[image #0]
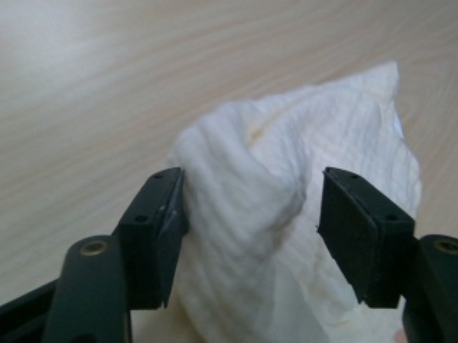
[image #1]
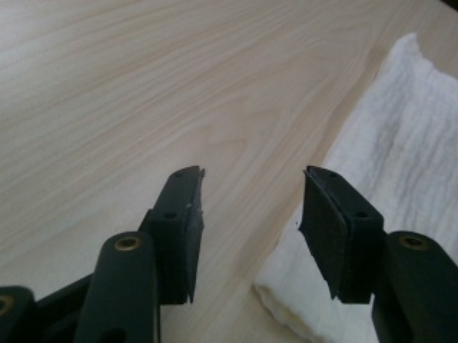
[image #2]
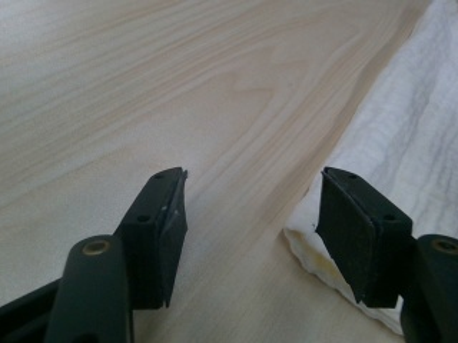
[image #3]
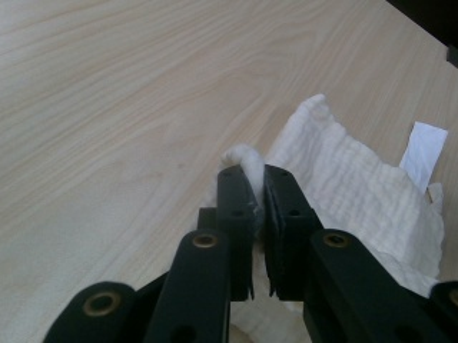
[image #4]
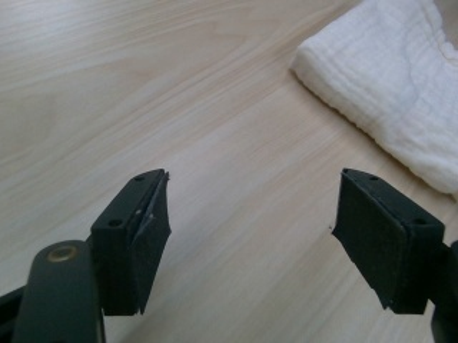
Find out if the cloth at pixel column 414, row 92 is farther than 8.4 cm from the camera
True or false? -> True.
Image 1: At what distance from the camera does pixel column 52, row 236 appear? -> 13.0 cm.
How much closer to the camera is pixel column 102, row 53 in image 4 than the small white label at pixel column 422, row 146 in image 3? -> 10.1 cm.
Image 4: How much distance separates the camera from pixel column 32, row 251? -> 12.7 cm.
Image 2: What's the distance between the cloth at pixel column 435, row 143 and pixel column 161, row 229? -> 19.6 cm.
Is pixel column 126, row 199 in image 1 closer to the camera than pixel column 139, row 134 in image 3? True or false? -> True.
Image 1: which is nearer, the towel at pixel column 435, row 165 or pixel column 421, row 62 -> The towel at pixel column 435, row 165.
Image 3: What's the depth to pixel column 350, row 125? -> 26.9 cm.
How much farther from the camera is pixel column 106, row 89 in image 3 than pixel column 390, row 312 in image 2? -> 7.0 cm.
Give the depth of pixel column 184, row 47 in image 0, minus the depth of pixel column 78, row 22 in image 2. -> 5.6 cm.
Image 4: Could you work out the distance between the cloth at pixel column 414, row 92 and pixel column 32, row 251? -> 23.8 cm.
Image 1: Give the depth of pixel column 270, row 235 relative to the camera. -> 16.1 cm.
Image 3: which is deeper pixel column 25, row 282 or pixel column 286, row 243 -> Pixel column 25, row 282.
